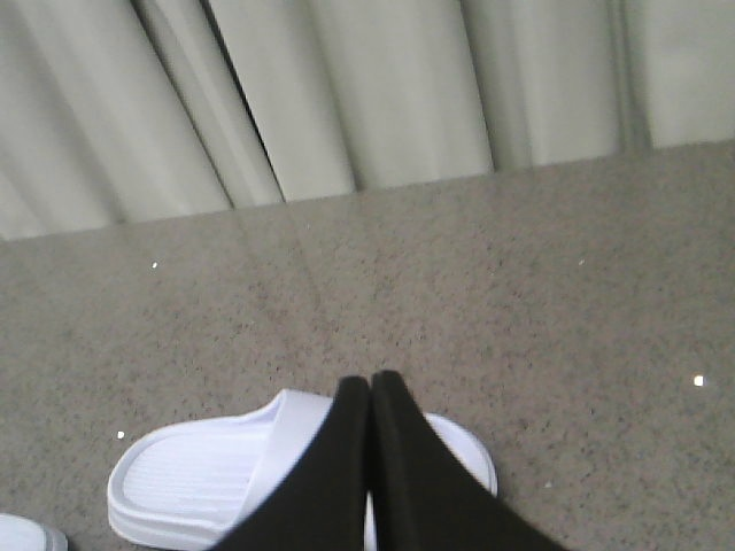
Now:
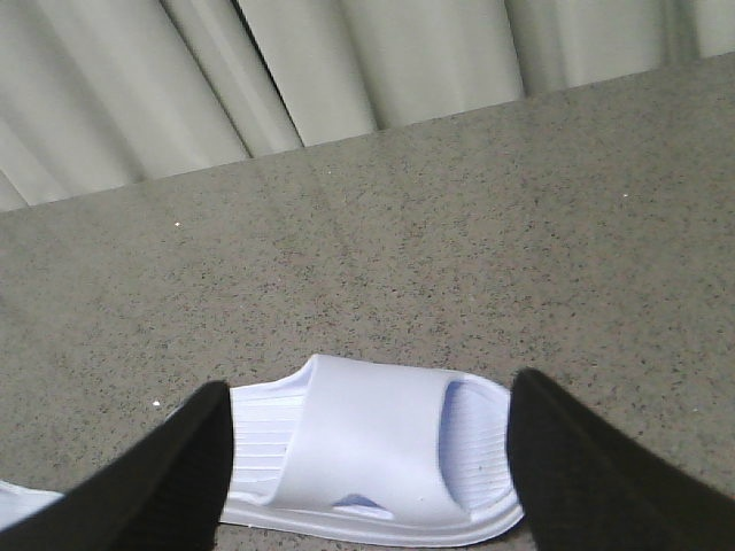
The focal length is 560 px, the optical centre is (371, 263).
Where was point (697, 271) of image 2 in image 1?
[643, 332]
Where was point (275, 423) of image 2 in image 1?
[240, 454]
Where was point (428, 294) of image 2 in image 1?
[396, 342]
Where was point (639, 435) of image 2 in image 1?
[586, 477]
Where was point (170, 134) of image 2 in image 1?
[156, 181]
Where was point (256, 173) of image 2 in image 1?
[237, 223]
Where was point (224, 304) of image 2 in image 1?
[196, 343]
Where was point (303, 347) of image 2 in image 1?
[272, 385]
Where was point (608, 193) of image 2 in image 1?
[565, 259]
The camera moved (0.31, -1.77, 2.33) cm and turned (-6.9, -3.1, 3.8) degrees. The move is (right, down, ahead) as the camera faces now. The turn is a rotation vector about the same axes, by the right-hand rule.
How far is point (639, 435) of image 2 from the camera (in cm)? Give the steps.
Match in image 1: (586, 477)
Lens distortion: small
With the camera's turn undone = (586, 477) rotated by (6.9, 3.1, -3.8) degrees = (624, 391)
Parallax in y = 391 - 435 = -44 px
Pixels from centre = 391 - 263 = 128 px
Depth = (focal length × move down - pixels from centre × move ahead) / parallax = (560 × (-1.77) - 128 × 2.33) / (-44) = (-991.2 - 298.24) / (-44) = -1289.44 / (-44) = 29.3 cm
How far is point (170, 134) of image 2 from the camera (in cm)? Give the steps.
Match in image 1: (156, 181)
Lens distortion: small
With the camera's turn undone = (156, 181) rotated by (6.9, 3.1, -3.8) degrees = (178, 127)
Parallax in x = 178 - 170 = 8 px, too small to triangulate
Estimated depth ≈ 72.2 cm
